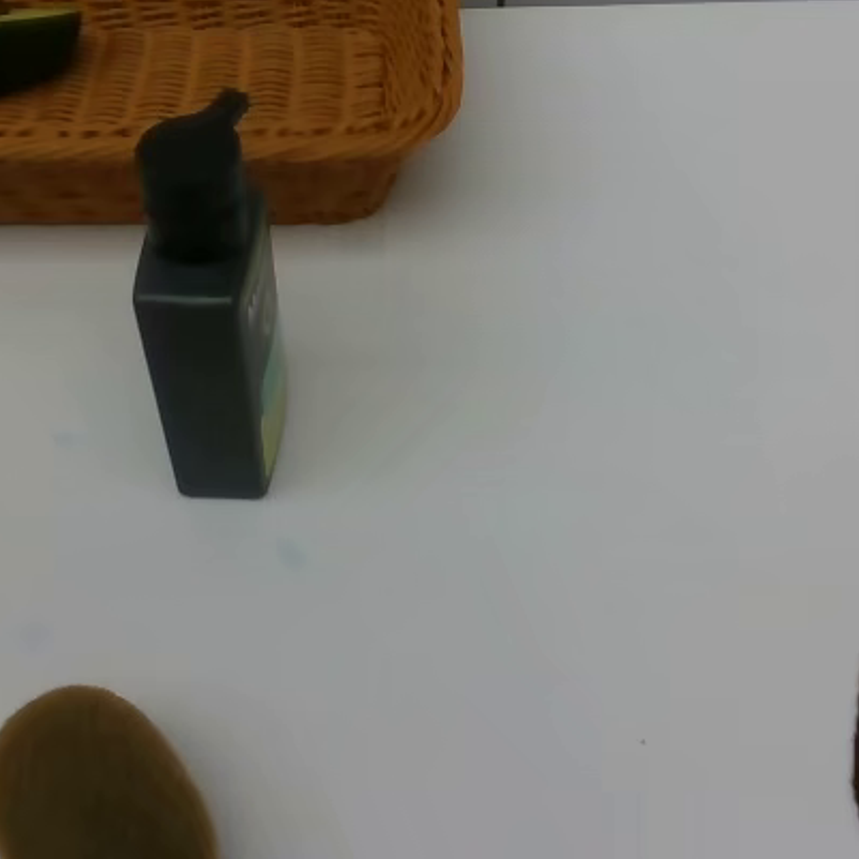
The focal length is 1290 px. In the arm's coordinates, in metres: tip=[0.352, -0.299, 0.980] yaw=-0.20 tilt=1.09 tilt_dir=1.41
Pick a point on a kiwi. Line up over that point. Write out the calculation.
Kiwi: pixel (97, 772)
Where the gripper would land: below the picture
Offset right in the picture ≈ -0.084 m
Offset up in the picture ≈ 0.088 m
Picture right, in the arm's axes = (cos(yaw), sin(yaw)) = (cos(-0.20), sin(-0.20)) = (0.980, -0.199)
Picture up, in the arm's axes = (-sin(yaw), cos(yaw)) = (0.199, 0.980)
Move = offset right × picture right + offset up × picture up = -0.084 × (0.980, -0.199) + 0.088 × (0.199, 0.980) = (-0.065, 0.103) m
New position = tip + move = (0.352, -0.299) + (-0.065, 0.103) = (0.287, -0.196) m
Length of the move = √((-0.065)² + 0.103²) = 0.122 m
Lined up before the move (within 0.02 m)? 0.122 ≥ 0.02, so no
